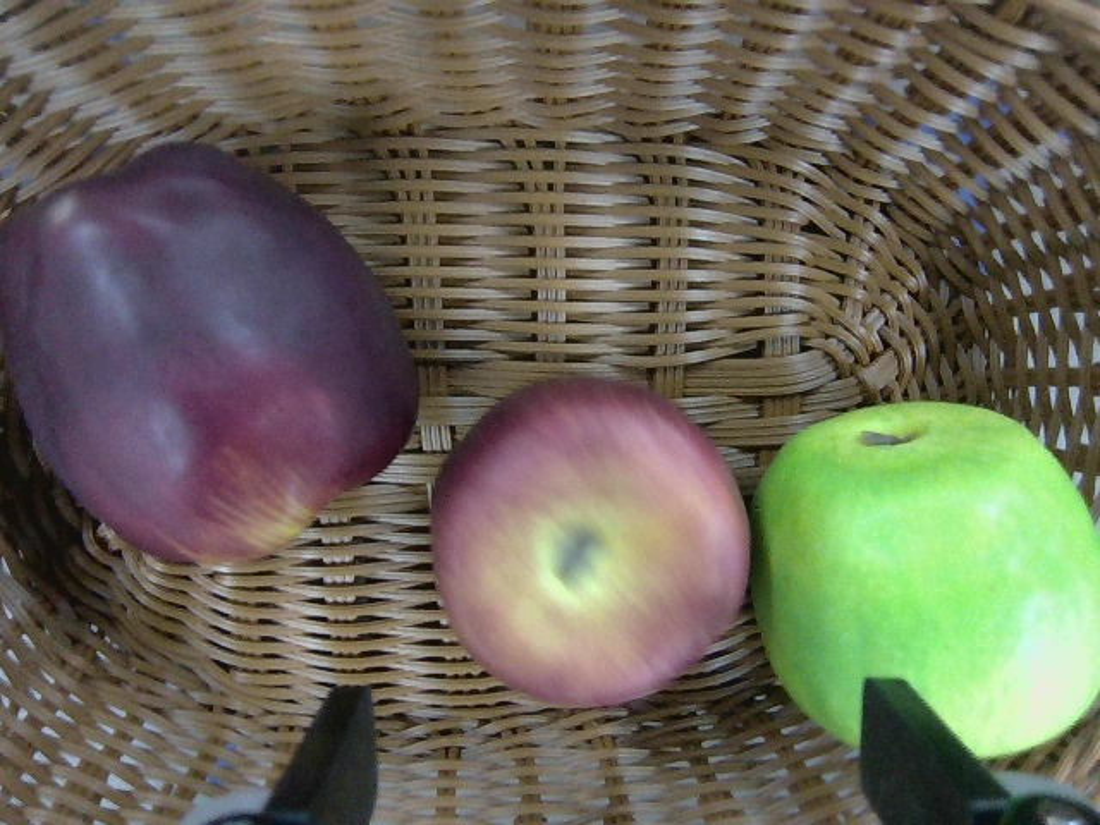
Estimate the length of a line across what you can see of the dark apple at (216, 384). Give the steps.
True size ≈ 8.0 cm
Edge pixels: (110, 172), (293, 539)
Size in pixels = √((293 − 110)² + (539 − 172)²) = 410 px
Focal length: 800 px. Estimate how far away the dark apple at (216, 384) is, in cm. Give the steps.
Depth = focal length × true size ÷ size in pixels = 800 × 8.0 ÷ 410 = 15.6 cm
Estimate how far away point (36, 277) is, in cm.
14.6
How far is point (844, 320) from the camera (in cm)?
22.6
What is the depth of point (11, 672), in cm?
20.4
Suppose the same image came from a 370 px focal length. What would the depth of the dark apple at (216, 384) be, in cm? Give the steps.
Depth = focal length × true size ÷ size in pixels = 370 × 8.0 ÷ 410 = 7.2 cm
